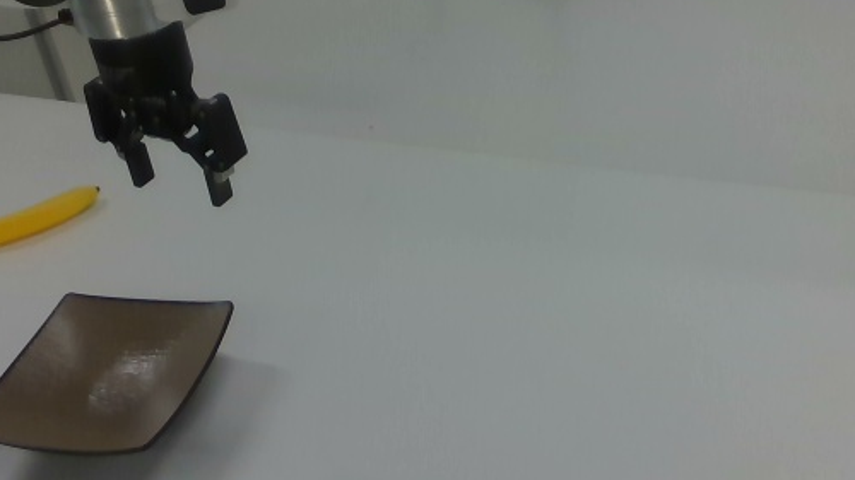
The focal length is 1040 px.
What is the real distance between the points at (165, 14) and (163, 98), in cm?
8.0
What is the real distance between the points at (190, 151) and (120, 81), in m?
0.082
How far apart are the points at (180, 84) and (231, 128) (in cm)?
5.5
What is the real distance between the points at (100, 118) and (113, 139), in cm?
2.4
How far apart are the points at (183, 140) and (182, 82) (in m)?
0.049
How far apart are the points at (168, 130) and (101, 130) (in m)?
0.091
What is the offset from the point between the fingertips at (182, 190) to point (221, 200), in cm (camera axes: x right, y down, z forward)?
4.1, 0.9, -3.2
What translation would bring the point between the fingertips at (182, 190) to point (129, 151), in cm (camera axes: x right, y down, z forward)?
-4.6, -3.5, -0.4
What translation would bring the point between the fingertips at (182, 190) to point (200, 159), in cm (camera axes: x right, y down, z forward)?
2.9, -2.6, -5.8
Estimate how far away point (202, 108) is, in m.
0.838
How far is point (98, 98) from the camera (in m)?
0.900
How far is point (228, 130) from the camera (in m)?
0.860
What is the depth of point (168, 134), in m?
0.870
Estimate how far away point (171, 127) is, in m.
0.865
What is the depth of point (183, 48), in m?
0.849
